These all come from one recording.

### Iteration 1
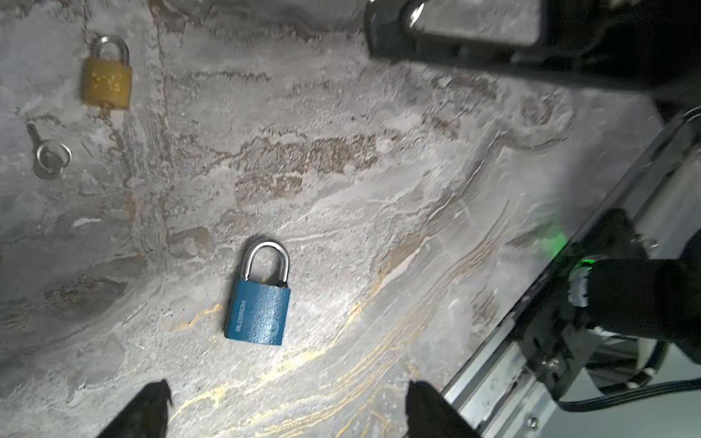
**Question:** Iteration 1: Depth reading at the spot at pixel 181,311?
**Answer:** That's 196 mm.

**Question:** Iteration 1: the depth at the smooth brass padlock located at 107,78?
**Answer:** 177 mm, roughly.


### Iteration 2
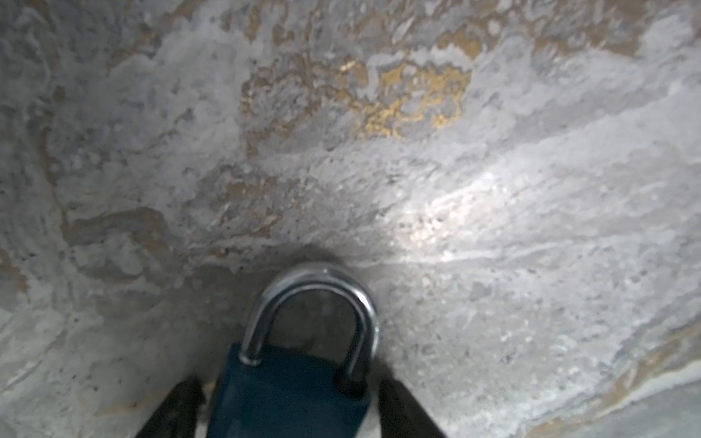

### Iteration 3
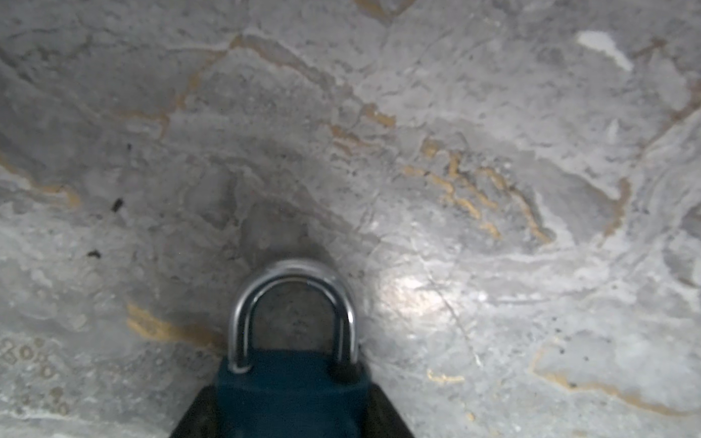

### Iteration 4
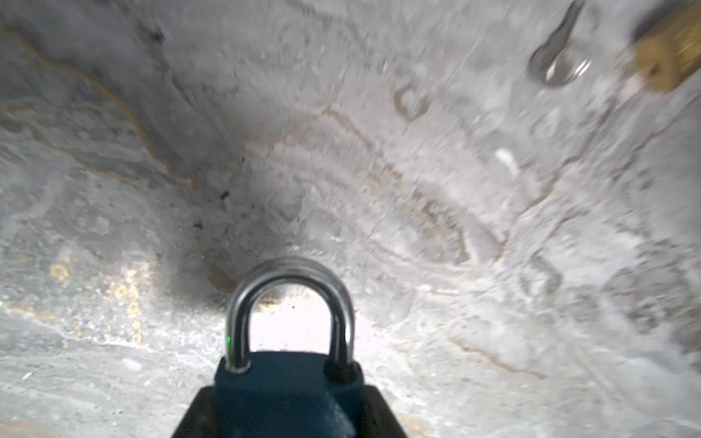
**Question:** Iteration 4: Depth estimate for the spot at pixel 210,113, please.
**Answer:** Roughly 106 mm.

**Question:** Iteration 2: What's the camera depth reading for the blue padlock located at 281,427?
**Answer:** It's about 81 mm away.

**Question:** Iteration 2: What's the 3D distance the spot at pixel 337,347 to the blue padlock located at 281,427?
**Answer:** About 23 mm, straight-line.

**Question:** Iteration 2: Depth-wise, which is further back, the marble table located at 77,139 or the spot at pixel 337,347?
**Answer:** the spot at pixel 337,347

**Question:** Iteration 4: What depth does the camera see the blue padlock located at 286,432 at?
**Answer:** Maybe 77 mm.

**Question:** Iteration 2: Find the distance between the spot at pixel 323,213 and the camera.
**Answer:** Somewhere near 82 mm.

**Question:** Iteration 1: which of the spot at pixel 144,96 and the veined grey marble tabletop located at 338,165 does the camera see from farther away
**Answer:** The veined grey marble tabletop located at 338,165 is the farther one.

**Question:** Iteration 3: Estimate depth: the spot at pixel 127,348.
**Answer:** Its depth is about 83 mm.

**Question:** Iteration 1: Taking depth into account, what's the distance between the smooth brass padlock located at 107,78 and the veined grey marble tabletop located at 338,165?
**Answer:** Estimated: 161 mm.

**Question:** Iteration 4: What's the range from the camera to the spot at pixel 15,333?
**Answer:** Somewhere near 99 mm.

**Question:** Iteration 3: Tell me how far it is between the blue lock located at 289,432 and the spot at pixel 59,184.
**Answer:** I get 77 mm.

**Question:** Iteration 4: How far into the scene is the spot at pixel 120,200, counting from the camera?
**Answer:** Maybe 102 mm.

